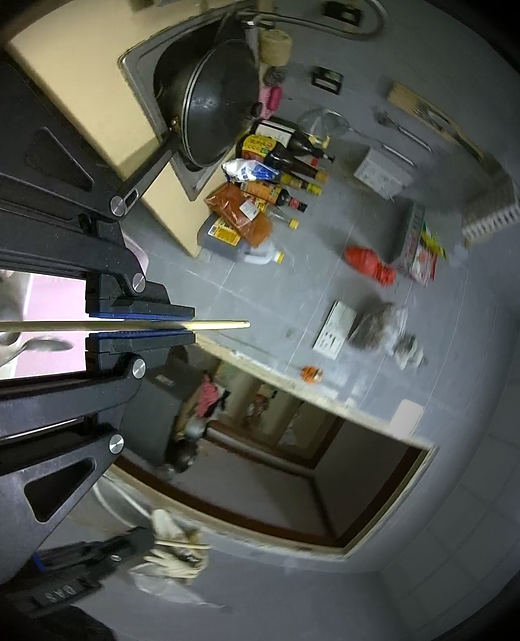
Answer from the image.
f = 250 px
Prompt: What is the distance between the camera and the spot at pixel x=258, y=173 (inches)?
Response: 23.9 inches.

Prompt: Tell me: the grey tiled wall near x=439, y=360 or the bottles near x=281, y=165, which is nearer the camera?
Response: The bottles.

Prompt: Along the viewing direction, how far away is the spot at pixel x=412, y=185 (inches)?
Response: 23.0 inches.

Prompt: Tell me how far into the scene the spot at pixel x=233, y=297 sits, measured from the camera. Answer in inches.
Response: 30.4 inches.

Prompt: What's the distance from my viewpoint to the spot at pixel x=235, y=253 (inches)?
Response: 27.2 inches.

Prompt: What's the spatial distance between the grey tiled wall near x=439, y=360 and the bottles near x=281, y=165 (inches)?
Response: 35.1 inches.

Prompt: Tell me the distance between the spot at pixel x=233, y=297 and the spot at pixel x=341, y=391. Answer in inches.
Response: 18.6 inches.

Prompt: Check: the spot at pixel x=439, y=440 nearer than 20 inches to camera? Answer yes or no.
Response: No.

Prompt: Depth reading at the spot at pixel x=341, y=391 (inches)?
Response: 29.9 inches.

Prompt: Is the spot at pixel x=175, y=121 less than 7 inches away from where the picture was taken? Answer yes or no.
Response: No.

